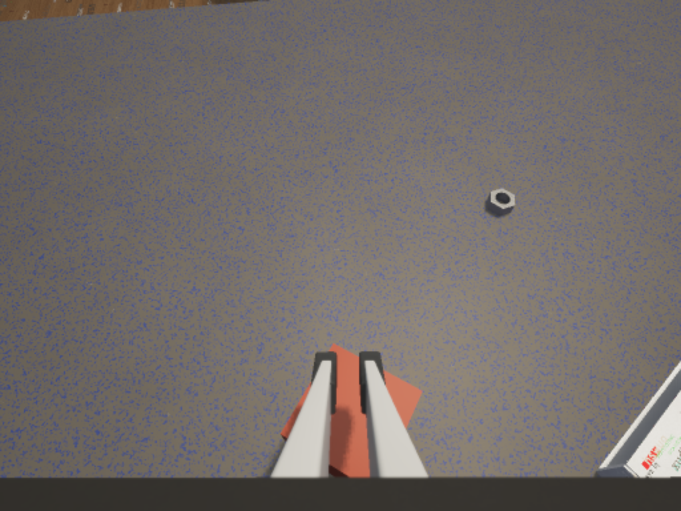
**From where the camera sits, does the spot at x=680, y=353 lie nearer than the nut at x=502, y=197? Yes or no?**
yes

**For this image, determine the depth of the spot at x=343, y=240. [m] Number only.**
0.278

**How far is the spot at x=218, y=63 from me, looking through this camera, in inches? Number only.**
14.9

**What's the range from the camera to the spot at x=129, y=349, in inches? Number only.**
9.3

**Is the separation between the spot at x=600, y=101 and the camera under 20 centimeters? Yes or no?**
no

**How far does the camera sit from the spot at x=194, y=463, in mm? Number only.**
207

